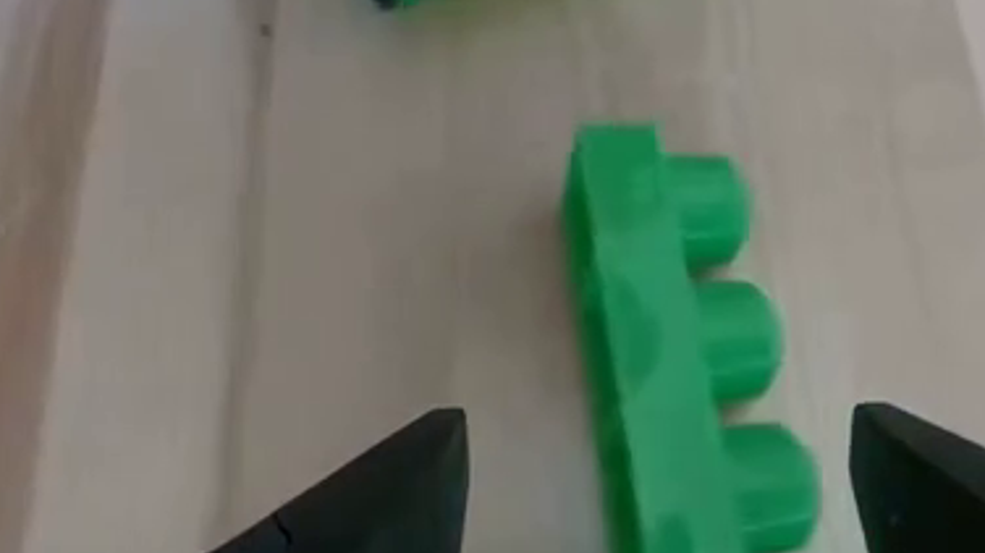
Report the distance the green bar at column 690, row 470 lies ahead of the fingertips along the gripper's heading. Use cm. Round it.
3 cm.

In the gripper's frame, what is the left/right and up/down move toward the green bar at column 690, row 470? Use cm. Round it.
Right 1 cm, down 3 cm.

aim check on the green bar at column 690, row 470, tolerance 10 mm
No.

